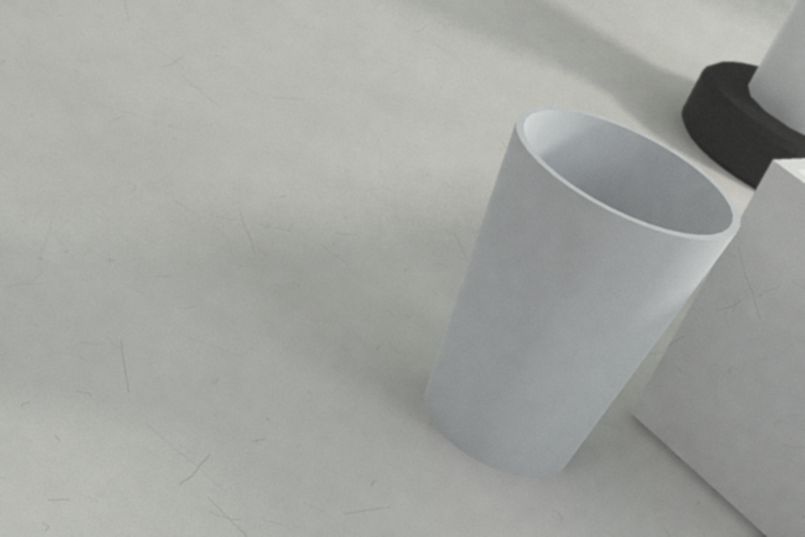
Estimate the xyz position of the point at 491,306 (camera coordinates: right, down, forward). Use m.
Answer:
(0.031, 0.013, 0.559)

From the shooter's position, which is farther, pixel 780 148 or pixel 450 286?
pixel 780 148

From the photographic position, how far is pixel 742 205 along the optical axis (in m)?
0.911

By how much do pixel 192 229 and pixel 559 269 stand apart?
6.81 inches

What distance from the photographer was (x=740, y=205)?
910mm

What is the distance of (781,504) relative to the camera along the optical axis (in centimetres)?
60.8

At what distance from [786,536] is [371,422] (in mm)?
163

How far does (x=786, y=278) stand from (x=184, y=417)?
22.7 centimetres

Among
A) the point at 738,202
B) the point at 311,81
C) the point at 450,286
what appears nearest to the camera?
the point at 450,286

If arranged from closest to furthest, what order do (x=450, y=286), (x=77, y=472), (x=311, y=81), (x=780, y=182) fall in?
(x=77, y=472), (x=780, y=182), (x=450, y=286), (x=311, y=81)

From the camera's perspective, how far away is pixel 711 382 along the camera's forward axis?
0.626 meters

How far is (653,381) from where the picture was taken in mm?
645

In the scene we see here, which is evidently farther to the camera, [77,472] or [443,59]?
[443,59]

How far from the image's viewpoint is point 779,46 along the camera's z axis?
0.955 m

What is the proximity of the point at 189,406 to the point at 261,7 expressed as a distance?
387 millimetres

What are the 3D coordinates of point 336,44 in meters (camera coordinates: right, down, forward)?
(-0.035, -0.121, 0.878)

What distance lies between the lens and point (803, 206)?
0.593 meters

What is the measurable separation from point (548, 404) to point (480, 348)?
31mm

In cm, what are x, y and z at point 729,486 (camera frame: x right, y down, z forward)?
(12.5, 8.3, 62.3)

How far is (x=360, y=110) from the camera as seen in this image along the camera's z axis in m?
0.814

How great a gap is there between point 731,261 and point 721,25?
64.3cm

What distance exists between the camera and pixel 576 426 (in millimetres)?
577
